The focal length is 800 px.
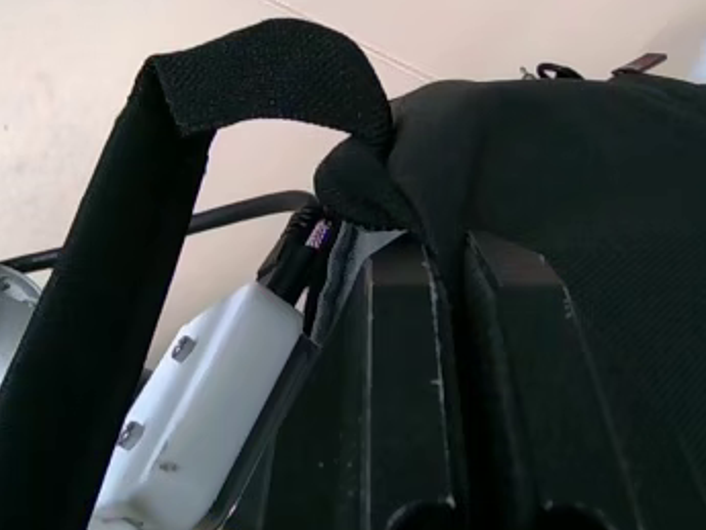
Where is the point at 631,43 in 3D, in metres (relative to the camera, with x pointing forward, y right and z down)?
(0.351, 0.125, -0.099)

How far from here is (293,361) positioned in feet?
0.526

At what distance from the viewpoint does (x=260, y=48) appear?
0.124 metres

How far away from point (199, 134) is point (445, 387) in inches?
3.01

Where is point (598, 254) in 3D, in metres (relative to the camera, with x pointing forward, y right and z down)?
(0.122, 0.037, -0.002)

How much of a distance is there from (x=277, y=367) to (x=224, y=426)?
1.5cm

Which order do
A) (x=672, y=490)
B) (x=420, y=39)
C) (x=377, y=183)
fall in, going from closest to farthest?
(x=672, y=490) → (x=377, y=183) → (x=420, y=39)

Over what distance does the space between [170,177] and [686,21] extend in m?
0.306

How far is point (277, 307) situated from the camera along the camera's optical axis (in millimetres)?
158

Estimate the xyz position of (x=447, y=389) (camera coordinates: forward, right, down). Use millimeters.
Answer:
(67, 8, 10)

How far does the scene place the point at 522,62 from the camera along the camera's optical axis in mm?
358

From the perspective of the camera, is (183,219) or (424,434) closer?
(424,434)

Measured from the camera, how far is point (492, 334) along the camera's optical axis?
0.072 metres

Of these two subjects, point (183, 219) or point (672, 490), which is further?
point (183, 219)

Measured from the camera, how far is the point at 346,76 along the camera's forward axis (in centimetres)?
11.9

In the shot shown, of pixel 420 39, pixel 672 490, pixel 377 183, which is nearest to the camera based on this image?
pixel 672 490

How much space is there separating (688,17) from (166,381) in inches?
11.81

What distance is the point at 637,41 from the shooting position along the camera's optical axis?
35.1cm

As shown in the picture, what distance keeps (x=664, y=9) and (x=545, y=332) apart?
0.337 metres

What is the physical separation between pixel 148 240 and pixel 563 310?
0.222 feet

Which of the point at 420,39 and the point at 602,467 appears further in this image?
the point at 420,39

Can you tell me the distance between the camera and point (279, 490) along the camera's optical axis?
6.3 centimetres

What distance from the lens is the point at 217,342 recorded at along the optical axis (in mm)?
158
